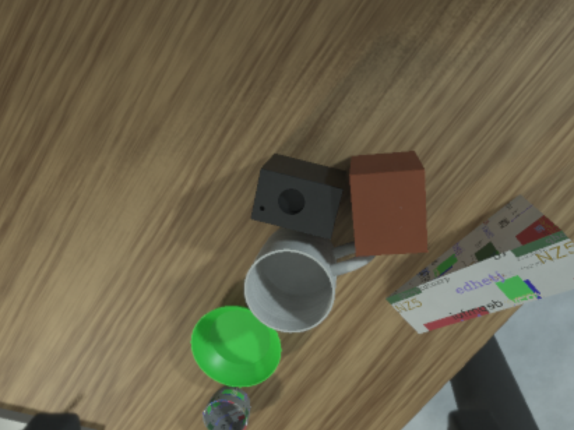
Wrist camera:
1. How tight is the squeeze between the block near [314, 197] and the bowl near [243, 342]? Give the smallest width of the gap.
0.098 metres
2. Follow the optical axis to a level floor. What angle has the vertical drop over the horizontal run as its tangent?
71°
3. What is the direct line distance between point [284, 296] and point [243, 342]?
0.069 metres
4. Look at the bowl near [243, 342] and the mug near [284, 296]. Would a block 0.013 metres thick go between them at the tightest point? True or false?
true
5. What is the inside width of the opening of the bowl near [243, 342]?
0.083 metres
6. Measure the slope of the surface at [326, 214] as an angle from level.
0°
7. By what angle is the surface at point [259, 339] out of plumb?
90°
